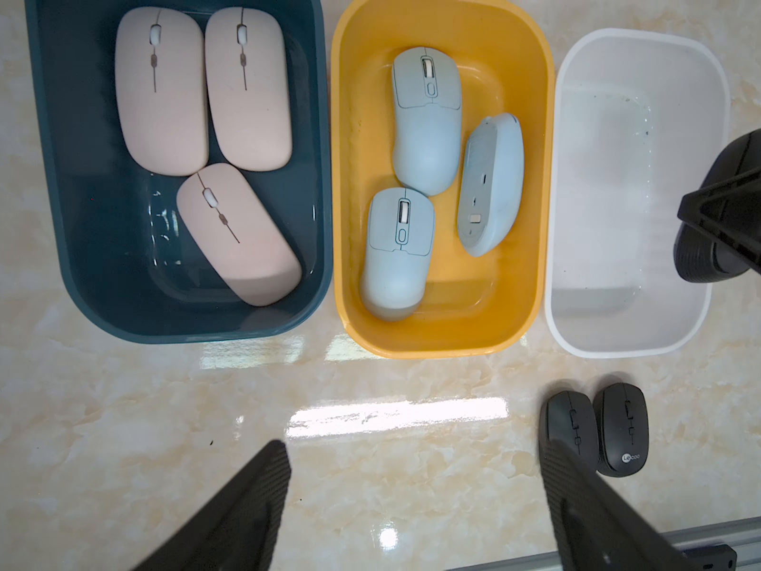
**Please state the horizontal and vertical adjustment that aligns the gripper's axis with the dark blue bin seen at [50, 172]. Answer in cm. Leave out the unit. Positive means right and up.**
(-22.1, 5.5)

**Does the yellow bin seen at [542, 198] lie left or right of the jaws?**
right

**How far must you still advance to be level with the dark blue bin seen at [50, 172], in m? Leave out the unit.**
0.135

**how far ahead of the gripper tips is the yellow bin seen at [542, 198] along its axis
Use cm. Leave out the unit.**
18.4

